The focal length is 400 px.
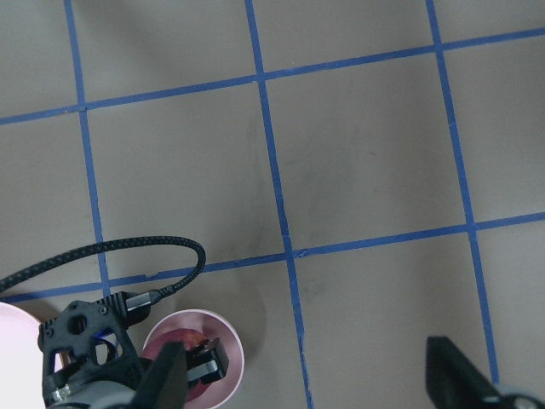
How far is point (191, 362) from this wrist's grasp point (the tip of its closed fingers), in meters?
0.233

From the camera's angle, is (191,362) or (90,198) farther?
(90,198)

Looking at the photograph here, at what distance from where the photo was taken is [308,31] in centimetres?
52.2

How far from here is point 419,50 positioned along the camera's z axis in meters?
0.517

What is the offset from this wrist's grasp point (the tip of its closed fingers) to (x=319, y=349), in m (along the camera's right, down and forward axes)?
(0.047, 0.128, 0.349)

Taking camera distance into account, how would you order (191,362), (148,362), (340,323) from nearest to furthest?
(148,362) → (191,362) → (340,323)

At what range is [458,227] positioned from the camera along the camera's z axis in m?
0.509

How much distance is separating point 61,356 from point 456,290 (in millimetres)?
448

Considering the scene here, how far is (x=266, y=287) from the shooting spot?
51.4 cm

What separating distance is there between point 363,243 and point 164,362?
0.413 meters

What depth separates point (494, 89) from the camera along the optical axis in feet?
1.681

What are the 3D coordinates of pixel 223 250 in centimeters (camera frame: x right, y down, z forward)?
(-6.5, 5.8, 51.7)

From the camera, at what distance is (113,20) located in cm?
52.9

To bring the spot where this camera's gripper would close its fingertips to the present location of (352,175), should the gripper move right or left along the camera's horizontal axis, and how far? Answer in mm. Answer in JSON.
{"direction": "right", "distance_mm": 91}

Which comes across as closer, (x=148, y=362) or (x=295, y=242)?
(x=148, y=362)

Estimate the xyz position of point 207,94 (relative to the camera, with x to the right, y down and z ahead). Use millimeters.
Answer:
(-88, -148, 523)

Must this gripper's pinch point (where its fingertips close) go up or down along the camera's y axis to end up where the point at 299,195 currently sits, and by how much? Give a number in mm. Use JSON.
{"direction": "up", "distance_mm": 71}

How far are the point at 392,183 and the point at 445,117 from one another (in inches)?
4.35

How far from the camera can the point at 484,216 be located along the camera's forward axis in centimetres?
50.9

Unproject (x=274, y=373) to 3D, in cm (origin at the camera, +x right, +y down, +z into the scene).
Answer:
(0.1, 21.7, 51.1)

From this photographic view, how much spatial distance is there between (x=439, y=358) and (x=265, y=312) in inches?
15.54

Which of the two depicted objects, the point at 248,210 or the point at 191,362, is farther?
the point at 248,210

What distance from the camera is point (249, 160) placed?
0.519 metres

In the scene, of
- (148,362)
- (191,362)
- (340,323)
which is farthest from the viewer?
(340,323)

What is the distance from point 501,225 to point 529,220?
0.120 ft

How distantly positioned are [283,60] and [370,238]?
26.0 cm

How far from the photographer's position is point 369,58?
518 millimetres
